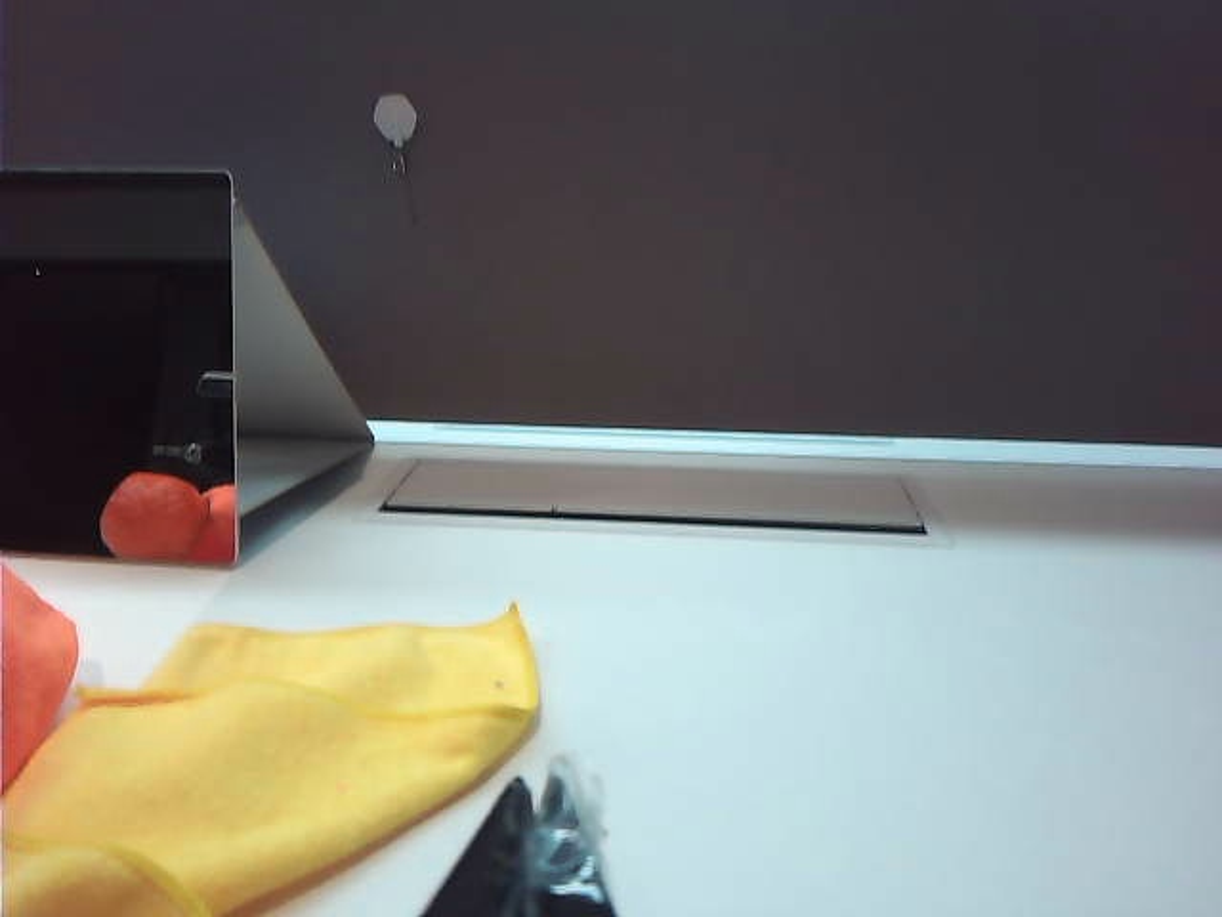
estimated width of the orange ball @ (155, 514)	6.7 centimeters
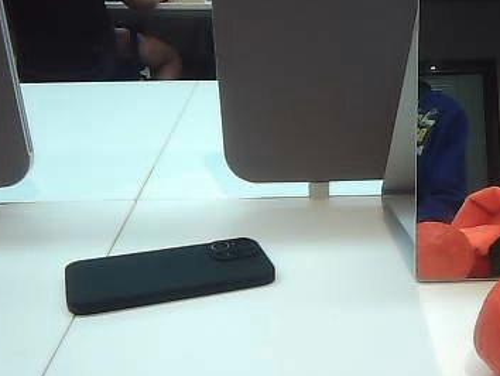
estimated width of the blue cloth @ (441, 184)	3.9 centimeters
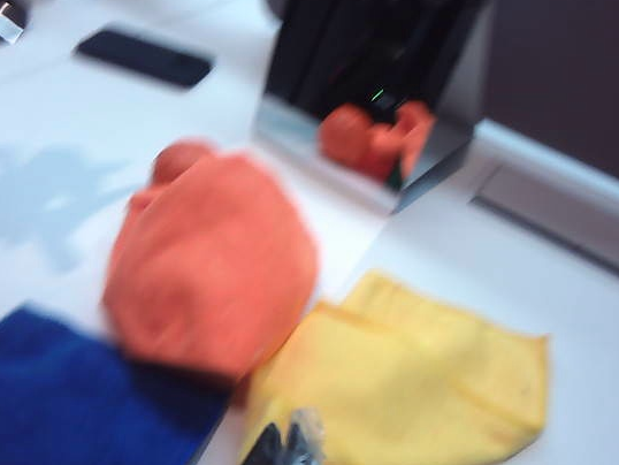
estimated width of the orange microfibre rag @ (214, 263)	16.9 centimeters
